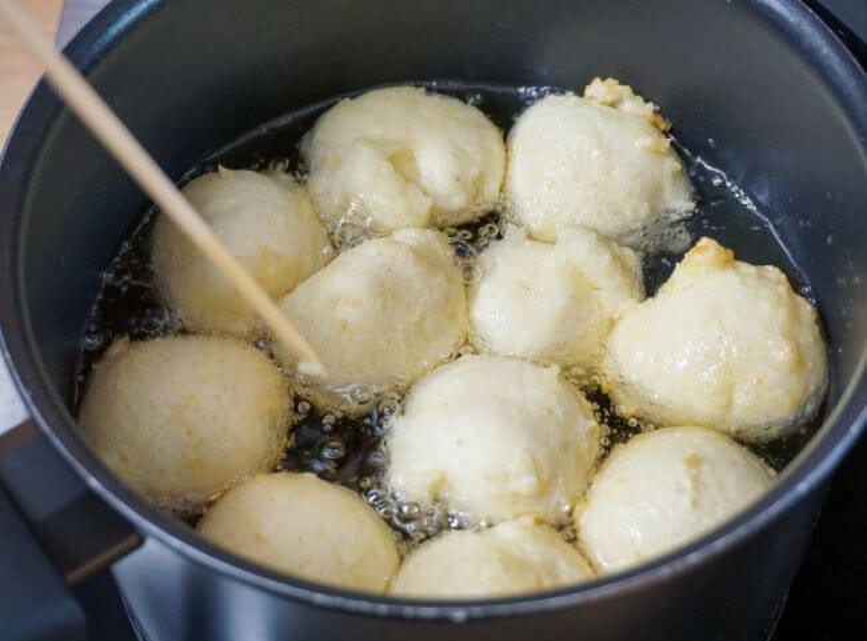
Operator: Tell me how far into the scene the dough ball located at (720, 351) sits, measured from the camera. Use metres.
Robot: Roughly 0.384 m.
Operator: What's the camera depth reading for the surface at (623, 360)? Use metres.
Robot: Around 0.395 m.
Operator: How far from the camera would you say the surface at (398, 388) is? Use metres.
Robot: Around 0.396 m.
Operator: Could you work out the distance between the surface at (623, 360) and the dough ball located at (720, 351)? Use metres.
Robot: About 0.025 m apart.
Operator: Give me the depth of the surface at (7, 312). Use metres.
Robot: About 0.338 m.
